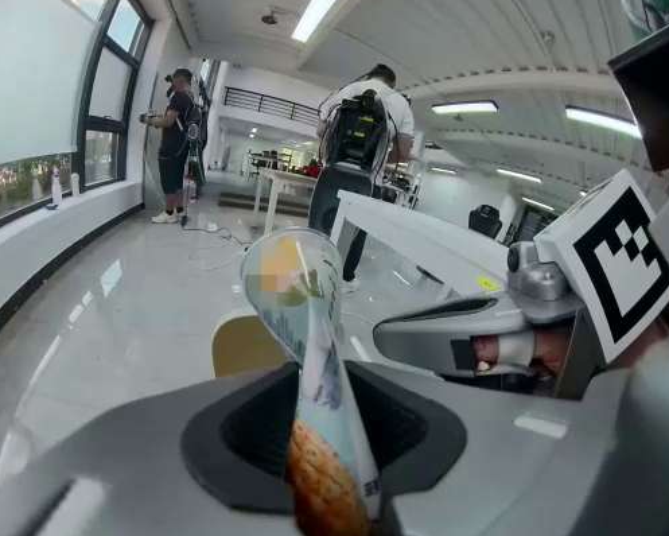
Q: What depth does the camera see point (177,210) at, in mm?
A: ~1950 millimetres
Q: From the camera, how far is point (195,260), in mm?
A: ~1349 millimetres
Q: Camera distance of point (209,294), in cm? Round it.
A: ~108 centimetres
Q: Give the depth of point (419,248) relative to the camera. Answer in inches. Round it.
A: ~13 inches
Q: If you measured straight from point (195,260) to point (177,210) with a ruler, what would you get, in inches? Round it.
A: ~46 inches
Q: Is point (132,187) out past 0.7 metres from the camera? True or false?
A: true
